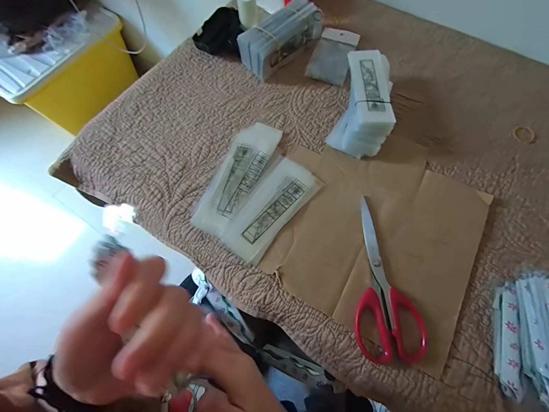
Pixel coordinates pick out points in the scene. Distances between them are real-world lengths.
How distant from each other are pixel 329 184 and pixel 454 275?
0.20 metres

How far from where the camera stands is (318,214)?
358 millimetres

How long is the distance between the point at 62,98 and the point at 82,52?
22.4 centimetres

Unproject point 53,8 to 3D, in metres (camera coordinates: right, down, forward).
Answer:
(-0.866, -0.772, 1.009)

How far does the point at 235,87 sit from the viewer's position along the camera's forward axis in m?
0.46

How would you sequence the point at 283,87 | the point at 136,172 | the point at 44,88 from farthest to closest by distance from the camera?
the point at 44,88, the point at 283,87, the point at 136,172

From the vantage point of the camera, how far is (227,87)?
0.46 m

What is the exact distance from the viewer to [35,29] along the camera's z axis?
1.07m

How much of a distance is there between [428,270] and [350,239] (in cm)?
10.4

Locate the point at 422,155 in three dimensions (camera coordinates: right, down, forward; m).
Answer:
(0.224, -0.076, 0.391)

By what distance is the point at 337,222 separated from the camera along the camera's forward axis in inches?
13.97

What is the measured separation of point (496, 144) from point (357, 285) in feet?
1.05

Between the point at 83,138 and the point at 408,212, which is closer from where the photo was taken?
the point at 408,212

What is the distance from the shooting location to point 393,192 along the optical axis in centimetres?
37.0

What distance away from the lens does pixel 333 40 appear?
1.593ft

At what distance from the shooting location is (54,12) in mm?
1024

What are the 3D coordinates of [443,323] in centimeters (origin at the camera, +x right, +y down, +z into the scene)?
(20.0, 13.9, 30.5)

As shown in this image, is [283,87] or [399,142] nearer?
[399,142]

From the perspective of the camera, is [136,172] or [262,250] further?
[136,172]

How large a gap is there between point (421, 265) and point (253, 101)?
1.177 feet

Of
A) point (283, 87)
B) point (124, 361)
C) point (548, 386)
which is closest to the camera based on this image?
point (124, 361)

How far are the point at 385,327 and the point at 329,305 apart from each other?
0.07m

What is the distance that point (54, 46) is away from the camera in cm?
104.1
